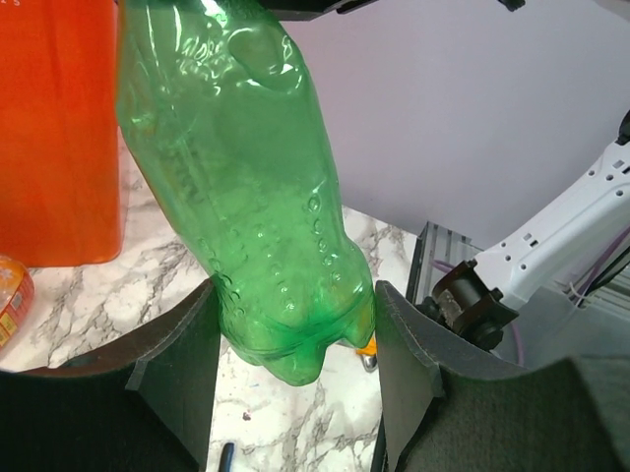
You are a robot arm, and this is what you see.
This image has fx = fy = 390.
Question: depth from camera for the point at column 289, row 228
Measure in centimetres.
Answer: That's 12 centimetres.

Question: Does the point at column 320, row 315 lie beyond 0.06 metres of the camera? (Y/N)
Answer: Y

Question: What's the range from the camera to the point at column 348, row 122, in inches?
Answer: Somewhere near 27 inches.

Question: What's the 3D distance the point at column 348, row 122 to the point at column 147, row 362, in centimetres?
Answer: I'd say 67 centimetres.

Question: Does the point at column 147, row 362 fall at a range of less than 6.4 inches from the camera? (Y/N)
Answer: Y

